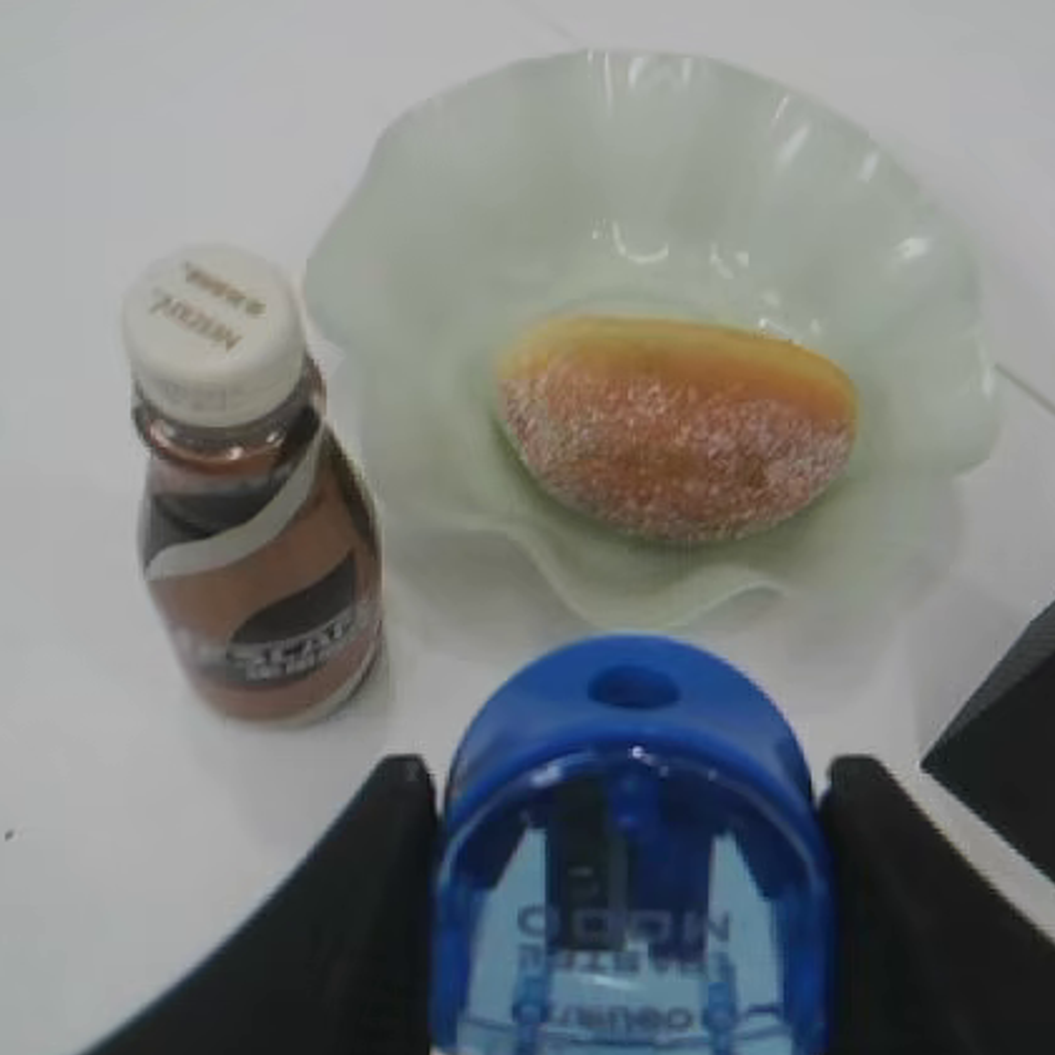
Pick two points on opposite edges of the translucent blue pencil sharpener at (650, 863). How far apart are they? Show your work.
True span ≈ 3.2 cm
Edges: (441, 858), (828, 868)
Span in pixels = √((828 - 441)² + (868 - 858)²) = 387 px
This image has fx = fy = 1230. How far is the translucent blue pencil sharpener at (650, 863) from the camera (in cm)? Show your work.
Distance from the camera = focal length · true span / span in pixels = 1230 · 3.2 / 387 = 10.2 cm
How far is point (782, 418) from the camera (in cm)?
37.1
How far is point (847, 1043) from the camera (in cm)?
10.2
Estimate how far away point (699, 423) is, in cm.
36.1
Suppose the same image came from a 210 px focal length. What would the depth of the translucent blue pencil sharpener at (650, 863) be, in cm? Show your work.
Distance from the camera = focal length · true span / span in pixels = 210 · 3.2 / 387 = 1.7 cm
